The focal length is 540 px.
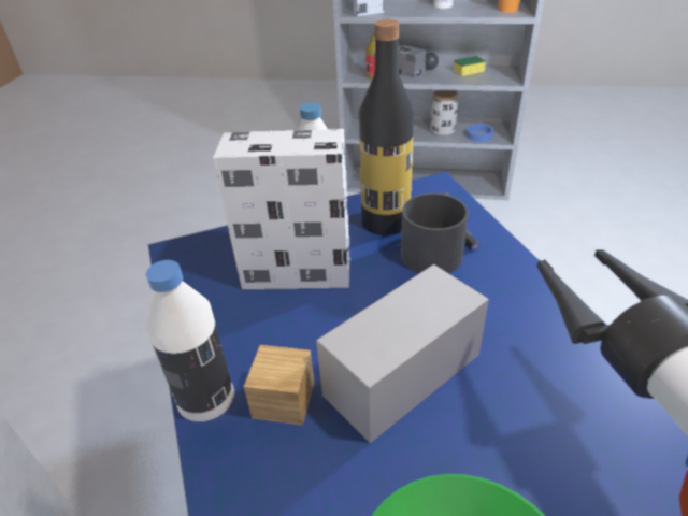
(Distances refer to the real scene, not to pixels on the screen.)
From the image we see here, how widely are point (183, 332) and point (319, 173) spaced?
24.1cm

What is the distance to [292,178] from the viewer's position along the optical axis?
0.629 meters

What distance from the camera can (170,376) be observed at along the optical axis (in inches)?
21.27

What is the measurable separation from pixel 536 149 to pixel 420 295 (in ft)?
6.167

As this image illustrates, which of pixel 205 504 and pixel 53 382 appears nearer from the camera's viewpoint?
pixel 205 504

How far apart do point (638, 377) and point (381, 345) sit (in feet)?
0.745

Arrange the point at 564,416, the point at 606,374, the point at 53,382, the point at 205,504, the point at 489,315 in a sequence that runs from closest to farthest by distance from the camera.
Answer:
1. the point at 205,504
2. the point at 564,416
3. the point at 606,374
4. the point at 489,315
5. the point at 53,382

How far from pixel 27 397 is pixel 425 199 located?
119.5cm

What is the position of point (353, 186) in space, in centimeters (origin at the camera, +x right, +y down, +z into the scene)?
(3.5, -27.4, 206.0)

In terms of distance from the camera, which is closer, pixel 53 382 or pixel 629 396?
pixel 629 396

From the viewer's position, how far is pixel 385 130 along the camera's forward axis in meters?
0.713

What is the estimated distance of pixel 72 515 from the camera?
1134 mm

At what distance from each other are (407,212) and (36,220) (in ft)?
5.768

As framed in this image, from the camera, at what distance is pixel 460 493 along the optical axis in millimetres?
491

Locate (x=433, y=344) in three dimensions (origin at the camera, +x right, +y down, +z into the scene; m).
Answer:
(0.090, 0.087, 0.541)

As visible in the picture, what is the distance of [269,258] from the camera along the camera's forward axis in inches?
27.84

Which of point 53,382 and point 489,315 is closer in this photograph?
point 489,315

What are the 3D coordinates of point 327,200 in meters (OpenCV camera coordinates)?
(-0.020, -0.069, 0.647)

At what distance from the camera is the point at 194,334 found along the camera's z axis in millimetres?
506

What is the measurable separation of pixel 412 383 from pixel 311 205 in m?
0.243

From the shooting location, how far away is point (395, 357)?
520 mm

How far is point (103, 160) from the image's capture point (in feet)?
7.697

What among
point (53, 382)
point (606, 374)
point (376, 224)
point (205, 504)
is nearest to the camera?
point (205, 504)
